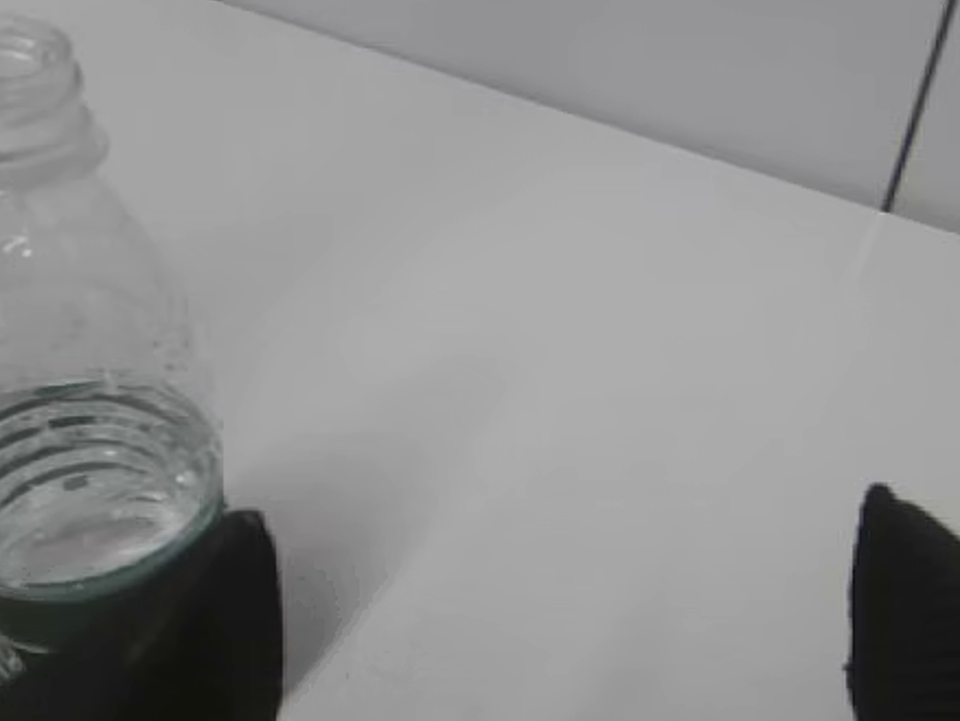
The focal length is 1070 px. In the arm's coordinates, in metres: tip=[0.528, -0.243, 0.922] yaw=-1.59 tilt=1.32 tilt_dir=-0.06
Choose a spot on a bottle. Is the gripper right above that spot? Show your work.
Bottle: at (38, 393)
Spot straight below the gripper: below the picture
Offset right in the picture ≈ -0.090 m
Offset up in the picture ≈ 0.075 m
Picture right, in the arm's axes = (cos(yaw), sin(yaw)) = (cos(-1.59), sin(-1.59)) = (-0.019, -1.000)
Picture up, in the arm's axes = (-sin(yaw), cos(yaw)) = (1.000, -0.019)
Move = offset right * picture right + offset up * picture up = -0.090 * (-0.019, -1.000) + 0.075 * (1.000, -0.019) = (0.077, 0.089) m
New position = tip + move = (0.528, -0.243) + (0.077, 0.089) = (0.605, -0.154) m
Length of the move = sqrt(0.077^2 + 0.089^2) = 0.118 m
Lined up (within 0.02 m)? 0.118 >= 0.02, so no
